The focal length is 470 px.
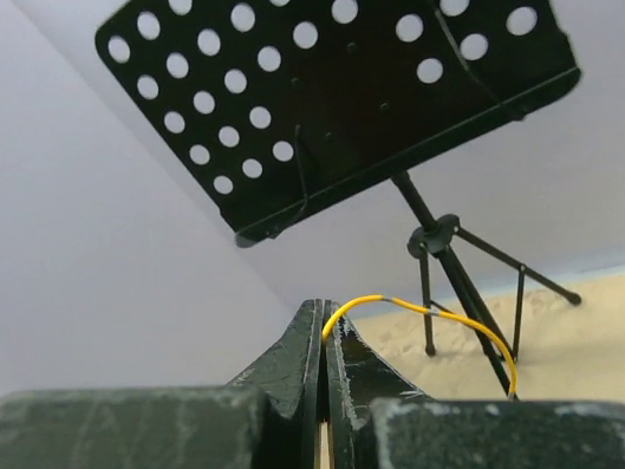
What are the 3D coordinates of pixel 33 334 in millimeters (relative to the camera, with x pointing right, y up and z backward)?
(-423, -152, -706)

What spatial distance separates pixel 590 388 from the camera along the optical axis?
0.621m

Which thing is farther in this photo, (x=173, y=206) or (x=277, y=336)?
(x=277, y=336)

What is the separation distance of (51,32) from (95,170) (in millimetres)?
251

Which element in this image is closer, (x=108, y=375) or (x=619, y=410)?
(x=619, y=410)

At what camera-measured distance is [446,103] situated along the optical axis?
44.6cm

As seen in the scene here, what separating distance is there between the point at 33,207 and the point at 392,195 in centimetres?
59.6

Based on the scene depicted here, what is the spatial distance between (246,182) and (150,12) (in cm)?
19.0

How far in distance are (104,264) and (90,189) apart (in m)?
0.136

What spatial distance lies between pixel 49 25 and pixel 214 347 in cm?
66.3

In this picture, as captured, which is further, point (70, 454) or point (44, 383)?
point (44, 383)

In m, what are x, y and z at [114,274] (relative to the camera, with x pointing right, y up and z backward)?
(-0.352, -0.072, -0.832)

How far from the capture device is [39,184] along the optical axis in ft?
2.536

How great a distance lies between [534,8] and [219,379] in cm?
82.4

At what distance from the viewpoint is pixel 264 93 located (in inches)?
18.77

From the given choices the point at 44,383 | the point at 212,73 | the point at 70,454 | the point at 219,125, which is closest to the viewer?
the point at 70,454

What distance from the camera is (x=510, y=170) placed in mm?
720

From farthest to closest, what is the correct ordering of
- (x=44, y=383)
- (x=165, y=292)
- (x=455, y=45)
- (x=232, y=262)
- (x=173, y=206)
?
(x=232, y=262) > (x=173, y=206) > (x=165, y=292) > (x=44, y=383) > (x=455, y=45)

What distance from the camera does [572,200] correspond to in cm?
71.4

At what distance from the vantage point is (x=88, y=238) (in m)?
0.813

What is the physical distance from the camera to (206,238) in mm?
1013

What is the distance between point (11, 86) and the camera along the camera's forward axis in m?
0.780

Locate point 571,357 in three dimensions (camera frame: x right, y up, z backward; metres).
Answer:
(0.387, -0.184, -0.670)
